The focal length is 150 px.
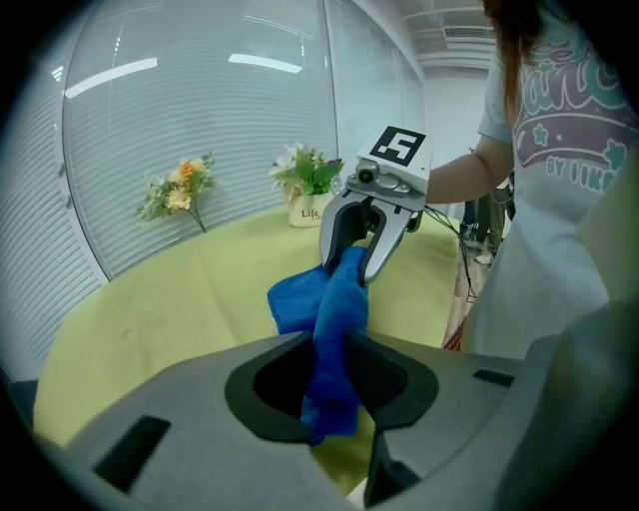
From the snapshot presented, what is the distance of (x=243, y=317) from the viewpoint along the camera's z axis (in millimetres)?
152

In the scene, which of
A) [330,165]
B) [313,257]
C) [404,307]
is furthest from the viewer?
[330,165]

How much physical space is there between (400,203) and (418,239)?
17.8 centimetres

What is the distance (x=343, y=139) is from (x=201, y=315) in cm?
95.6

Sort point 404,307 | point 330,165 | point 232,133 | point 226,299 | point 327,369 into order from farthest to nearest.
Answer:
point 232,133 > point 330,165 > point 226,299 > point 404,307 > point 327,369

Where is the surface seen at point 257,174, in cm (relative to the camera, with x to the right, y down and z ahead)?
(-25.1, -30.5, 49.5)

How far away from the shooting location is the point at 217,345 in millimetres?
120

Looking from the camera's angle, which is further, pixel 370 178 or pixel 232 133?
pixel 232 133

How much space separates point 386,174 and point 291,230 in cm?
26.3

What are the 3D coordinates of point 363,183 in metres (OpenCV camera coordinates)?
(0.048, -0.088, 0.169)

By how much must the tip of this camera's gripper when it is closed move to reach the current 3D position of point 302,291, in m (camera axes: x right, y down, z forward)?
(-0.035, -0.010, 0.066)

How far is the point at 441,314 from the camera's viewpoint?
0.137 metres

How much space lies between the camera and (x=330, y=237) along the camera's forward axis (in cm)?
16.9

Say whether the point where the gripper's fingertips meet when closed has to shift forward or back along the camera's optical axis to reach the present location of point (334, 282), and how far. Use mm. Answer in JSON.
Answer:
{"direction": "forward", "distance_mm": 30}

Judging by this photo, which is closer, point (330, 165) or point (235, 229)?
point (330, 165)

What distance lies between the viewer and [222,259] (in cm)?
26.3

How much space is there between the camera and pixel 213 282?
204mm

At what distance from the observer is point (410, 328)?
0.130m

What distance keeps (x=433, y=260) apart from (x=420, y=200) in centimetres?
12.8

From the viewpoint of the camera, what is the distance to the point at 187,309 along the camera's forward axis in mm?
156

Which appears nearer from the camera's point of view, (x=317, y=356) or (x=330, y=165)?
(x=317, y=356)

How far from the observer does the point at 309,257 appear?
0.253 metres

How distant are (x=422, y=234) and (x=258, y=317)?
0.358 m

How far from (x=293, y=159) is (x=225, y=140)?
32.6 cm

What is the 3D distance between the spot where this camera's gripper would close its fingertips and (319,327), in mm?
12

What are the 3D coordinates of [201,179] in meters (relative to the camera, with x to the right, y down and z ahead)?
(-0.330, -0.206, 0.312)

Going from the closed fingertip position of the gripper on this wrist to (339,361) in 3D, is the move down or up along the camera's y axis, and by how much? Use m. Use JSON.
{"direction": "down", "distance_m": 0.019}
